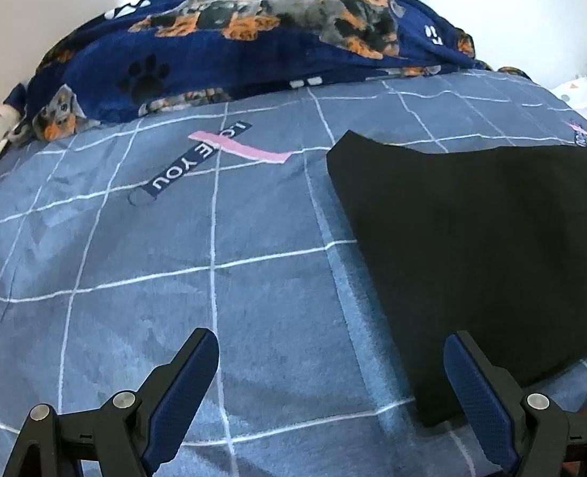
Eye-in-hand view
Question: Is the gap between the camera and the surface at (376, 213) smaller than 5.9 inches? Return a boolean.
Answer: false

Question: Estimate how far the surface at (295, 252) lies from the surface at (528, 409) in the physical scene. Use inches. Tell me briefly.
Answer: Straight line: 8.0 inches.

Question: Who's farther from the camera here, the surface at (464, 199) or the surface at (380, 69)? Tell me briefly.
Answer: Looks like the surface at (380, 69).

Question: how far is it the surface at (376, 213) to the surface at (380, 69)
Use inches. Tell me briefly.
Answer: Around 13.6 inches, point to point.

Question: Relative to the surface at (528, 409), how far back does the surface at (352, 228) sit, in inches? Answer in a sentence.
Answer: It's 8.1 inches deeper.

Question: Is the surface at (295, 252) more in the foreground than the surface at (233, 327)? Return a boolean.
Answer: false

